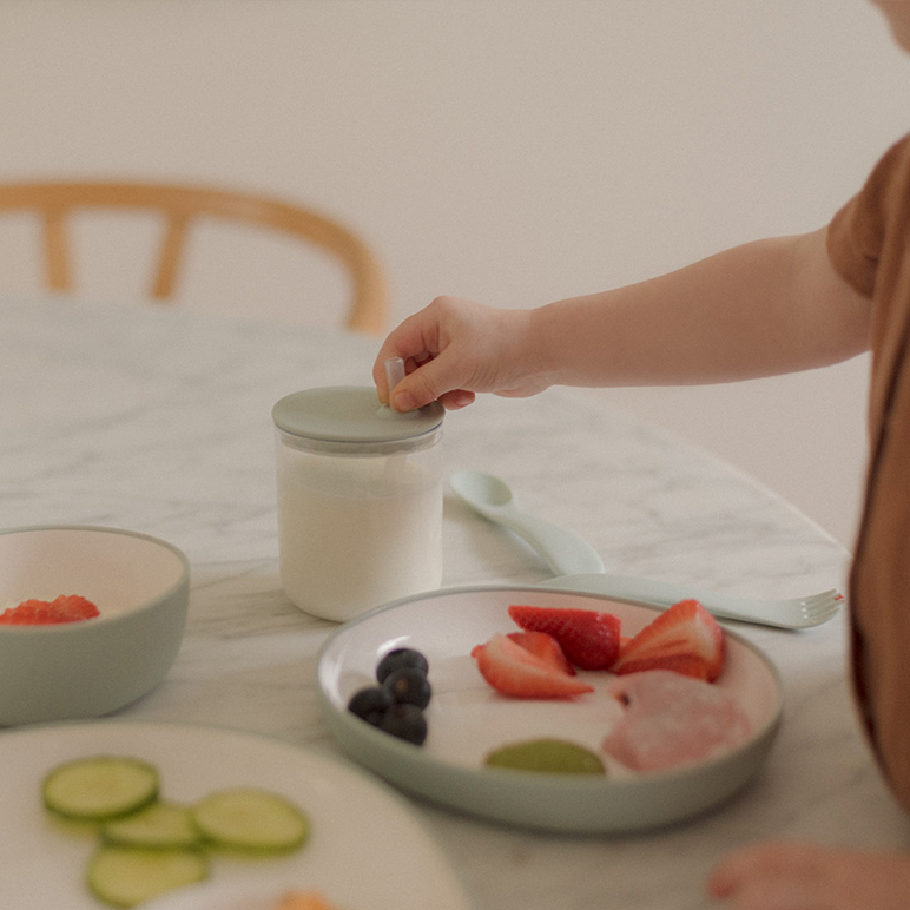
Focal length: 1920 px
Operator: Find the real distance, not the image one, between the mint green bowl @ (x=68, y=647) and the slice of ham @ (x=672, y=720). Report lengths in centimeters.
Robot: 23 centimeters
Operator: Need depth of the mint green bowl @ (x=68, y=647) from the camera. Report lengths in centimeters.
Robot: About 75 centimeters from the camera.
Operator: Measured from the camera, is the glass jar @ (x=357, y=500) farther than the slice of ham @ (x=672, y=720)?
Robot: Yes
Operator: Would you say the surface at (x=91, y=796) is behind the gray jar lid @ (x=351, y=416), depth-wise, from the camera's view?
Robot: No
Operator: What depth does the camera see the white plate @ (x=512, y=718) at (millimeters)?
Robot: Its depth is about 763 millimeters.
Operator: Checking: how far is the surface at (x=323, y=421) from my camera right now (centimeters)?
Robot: It's about 85 centimeters away.
